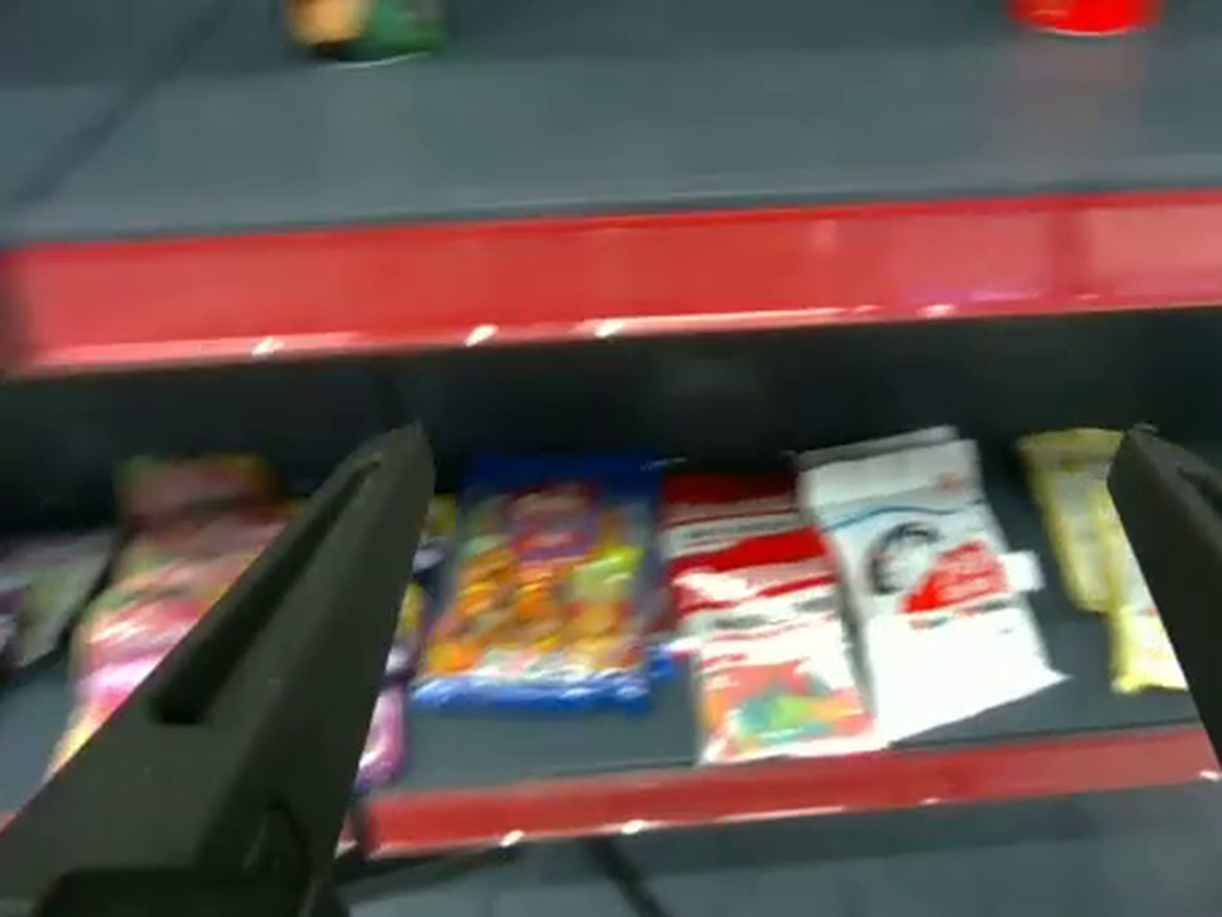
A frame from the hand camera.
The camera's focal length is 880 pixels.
**Give an estimate of the overall length of the snack bags @ x=740, y=607.**
6.4 inches

**will need to grip the snack bags @ x=740, y=607, how wide is it**
4.3 inches

